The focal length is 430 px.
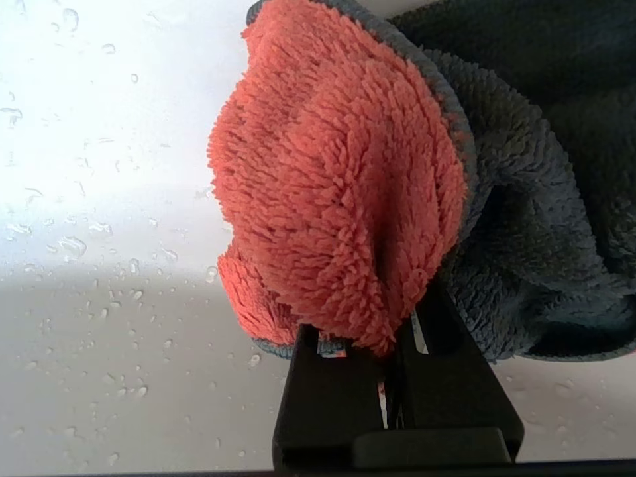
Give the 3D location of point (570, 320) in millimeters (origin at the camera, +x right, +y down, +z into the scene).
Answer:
(80, 26, 132)

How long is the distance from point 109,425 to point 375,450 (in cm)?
16.1

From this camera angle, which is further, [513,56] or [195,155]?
[195,155]

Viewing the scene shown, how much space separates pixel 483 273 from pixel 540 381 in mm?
82

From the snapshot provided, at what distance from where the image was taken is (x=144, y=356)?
19.2cm

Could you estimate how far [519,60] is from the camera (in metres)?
0.115

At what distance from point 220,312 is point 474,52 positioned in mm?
146

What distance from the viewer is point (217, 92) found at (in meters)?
0.149

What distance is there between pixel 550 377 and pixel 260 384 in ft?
0.401

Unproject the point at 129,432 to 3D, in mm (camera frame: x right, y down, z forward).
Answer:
(-79, 82, 181)

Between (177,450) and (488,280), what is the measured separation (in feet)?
0.474

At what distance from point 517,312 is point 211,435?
134mm

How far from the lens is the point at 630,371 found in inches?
6.16

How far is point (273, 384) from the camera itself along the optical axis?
0.622 ft

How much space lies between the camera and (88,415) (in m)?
0.184

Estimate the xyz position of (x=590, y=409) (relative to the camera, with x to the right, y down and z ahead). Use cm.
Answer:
(11.0, 6.9, 16.6)

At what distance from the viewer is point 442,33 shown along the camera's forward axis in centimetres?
11.9

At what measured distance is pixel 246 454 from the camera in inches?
7.00

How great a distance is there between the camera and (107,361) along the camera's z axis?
191 mm
